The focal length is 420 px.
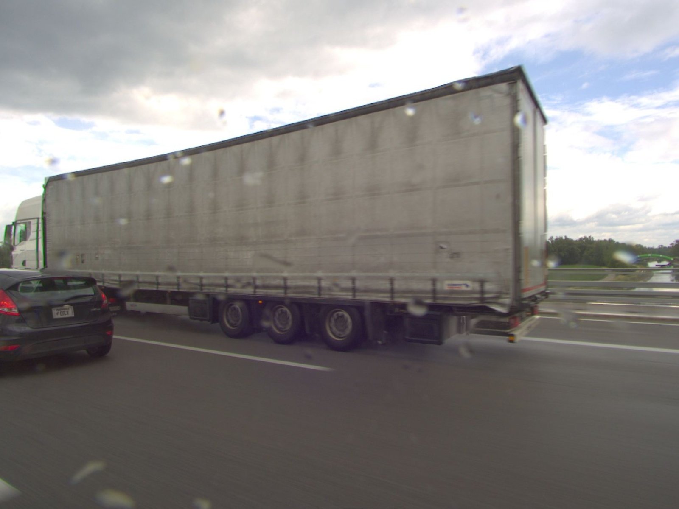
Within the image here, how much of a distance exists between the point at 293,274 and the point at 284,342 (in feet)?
4.36

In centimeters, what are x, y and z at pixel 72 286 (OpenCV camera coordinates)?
(-330, 39, 526)

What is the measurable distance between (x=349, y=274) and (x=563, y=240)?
3.23 meters

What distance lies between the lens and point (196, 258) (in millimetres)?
9127

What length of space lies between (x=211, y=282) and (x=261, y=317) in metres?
1.47

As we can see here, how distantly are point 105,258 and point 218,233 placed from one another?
4.37 m

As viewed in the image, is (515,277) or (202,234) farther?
(202,234)

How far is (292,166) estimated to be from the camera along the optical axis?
25.4 ft

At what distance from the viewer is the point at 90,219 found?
1159 centimetres

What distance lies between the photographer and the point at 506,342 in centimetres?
754

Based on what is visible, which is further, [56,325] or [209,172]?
[209,172]

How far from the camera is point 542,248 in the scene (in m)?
5.29

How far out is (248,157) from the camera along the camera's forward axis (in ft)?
27.5

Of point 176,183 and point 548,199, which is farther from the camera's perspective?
point 176,183

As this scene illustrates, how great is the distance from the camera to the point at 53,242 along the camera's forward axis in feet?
42.3

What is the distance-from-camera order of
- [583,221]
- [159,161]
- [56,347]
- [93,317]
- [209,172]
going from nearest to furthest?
1. [56,347]
2. [93,317]
3. [583,221]
4. [209,172]
5. [159,161]

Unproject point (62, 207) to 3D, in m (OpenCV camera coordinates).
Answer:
(-8.40, -1.37, 12.96)

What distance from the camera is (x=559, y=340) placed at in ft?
17.5

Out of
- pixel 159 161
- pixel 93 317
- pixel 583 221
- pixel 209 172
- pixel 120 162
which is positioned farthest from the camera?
pixel 120 162

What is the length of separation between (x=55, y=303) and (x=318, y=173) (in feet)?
13.9

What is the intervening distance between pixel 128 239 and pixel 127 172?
5.38 ft

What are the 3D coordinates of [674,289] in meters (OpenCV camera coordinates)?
(9.14, 0.92, 11.03)

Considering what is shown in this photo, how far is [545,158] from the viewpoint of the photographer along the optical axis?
531 centimetres
